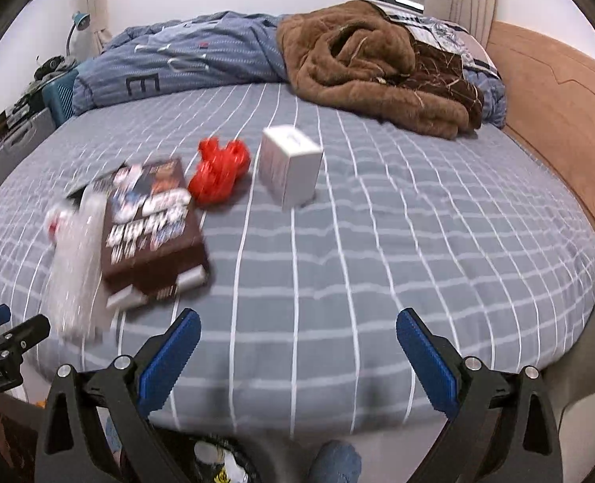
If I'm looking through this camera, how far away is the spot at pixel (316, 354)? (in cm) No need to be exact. About 17 cm from the camera.
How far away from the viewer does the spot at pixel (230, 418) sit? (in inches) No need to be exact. 6 in.
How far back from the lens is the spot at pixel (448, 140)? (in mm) It's roughly 493 mm from the lens.
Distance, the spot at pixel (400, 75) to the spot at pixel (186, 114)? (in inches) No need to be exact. They're about 25 in apart.
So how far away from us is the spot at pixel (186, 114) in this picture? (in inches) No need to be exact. 20 in.
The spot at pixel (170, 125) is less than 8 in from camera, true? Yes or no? no
